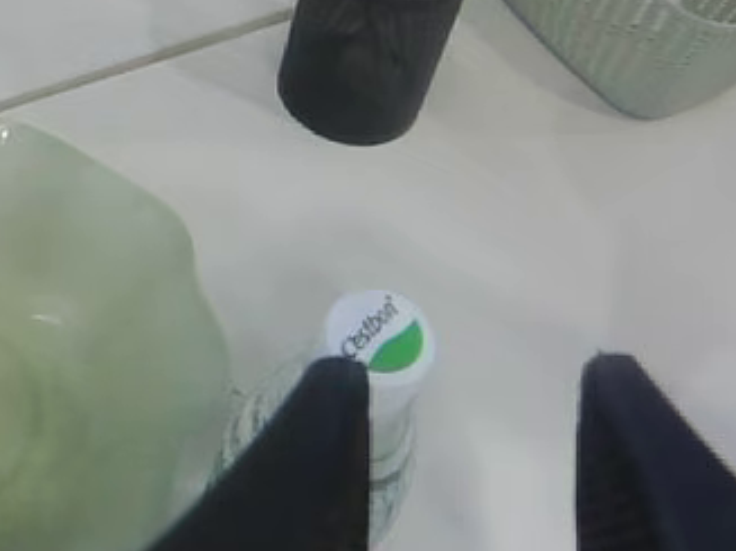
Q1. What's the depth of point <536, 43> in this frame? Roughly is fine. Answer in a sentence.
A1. The estimated depth of point <536, 43> from the camera is 27 in.

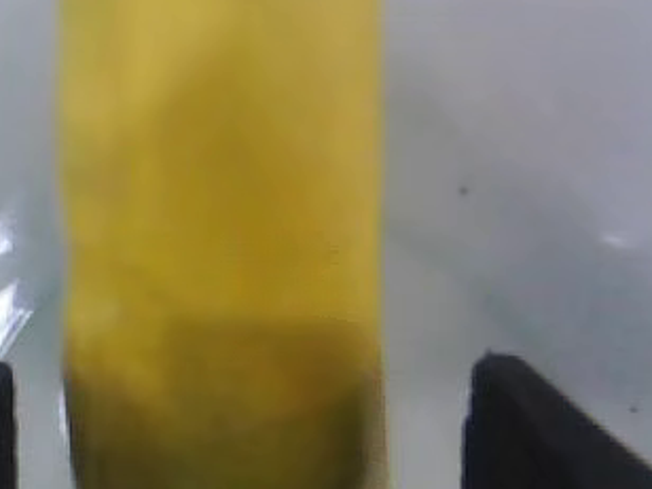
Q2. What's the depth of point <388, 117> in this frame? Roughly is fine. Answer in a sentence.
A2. The estimated depth of point <388, 117> from the camera is 6 in.

